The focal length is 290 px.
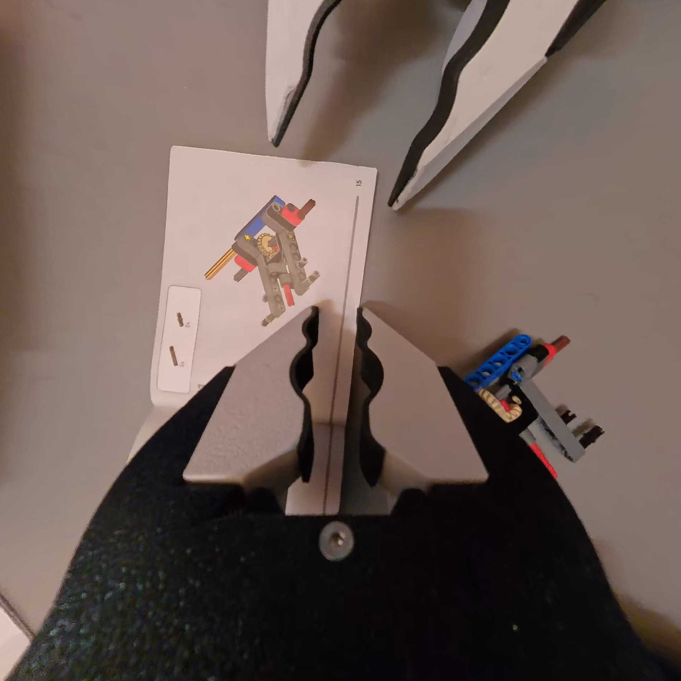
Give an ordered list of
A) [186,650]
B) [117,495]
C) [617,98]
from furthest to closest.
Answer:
[617,98], [117,495], [186,650]

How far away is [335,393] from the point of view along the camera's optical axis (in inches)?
6.21

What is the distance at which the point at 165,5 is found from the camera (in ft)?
0.468

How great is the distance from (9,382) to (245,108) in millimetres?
189

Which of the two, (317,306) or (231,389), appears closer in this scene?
(231,389)

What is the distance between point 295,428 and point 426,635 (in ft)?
0.150

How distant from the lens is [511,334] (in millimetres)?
158

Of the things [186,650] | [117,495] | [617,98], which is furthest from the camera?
[617,98]

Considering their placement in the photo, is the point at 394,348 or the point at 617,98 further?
the point at 617,98

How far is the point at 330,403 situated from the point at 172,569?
0.374ft

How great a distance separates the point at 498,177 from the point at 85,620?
8.13 inches

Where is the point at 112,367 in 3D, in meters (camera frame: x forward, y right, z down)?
(0.154, -0.121, 0.015)

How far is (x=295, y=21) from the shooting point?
0.285ft

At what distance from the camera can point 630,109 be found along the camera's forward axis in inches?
5.93

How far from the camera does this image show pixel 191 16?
0.471 feet

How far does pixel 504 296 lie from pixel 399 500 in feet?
0.446

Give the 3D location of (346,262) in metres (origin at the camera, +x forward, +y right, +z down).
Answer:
(0.153, 0.004, -0.041)

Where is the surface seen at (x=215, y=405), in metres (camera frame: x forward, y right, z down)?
(0.081, -0.035, 0.018)

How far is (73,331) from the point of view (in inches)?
6.01

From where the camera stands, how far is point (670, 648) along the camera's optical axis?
0.171 meters

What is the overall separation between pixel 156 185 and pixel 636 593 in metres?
0.350

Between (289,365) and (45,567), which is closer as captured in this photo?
(289,365)

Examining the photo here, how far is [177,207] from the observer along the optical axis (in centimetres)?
14.8
